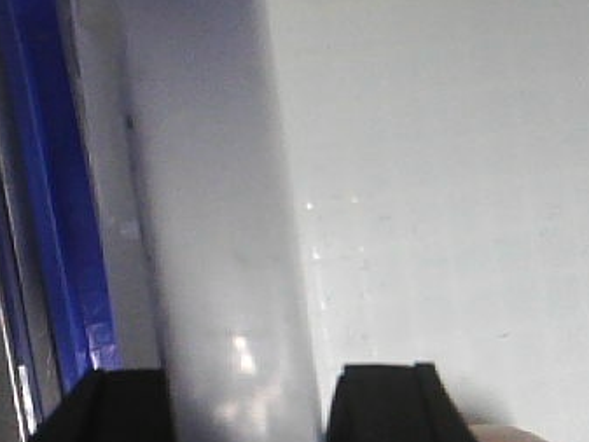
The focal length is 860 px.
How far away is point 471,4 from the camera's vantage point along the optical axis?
0.325m

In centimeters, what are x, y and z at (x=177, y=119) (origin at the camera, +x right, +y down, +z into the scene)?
(-1.1, -0.9, 7.8)

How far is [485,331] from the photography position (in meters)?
0.329

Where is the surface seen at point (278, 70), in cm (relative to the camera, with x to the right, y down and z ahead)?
(-0.6, -5.5, 31.2)

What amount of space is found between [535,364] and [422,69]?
120mm

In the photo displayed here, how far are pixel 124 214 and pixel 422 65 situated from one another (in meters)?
0.176

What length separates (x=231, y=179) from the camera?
0.256 feet

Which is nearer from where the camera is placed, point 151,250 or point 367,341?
point 151,250

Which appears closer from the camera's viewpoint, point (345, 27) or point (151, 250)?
point (151, 250)

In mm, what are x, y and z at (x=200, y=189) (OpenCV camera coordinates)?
(-9, -3, 77)

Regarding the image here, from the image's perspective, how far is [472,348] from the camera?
0.327 metres

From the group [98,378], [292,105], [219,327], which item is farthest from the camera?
[292,105]

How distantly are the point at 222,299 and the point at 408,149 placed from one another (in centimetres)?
25.2

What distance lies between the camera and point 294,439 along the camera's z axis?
0.079 meters

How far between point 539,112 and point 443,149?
42 millimetres

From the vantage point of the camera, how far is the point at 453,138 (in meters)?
0.326

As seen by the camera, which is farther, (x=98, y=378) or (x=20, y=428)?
(x=20, y=428)

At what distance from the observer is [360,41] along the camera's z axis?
31.6 centimetres

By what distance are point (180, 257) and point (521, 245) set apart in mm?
277

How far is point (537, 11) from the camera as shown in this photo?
1.091 ft

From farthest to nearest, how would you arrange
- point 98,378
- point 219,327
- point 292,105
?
1. point 292,105
2. point 98,378
3. point 219,327

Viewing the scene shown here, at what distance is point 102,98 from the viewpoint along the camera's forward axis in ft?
0.643
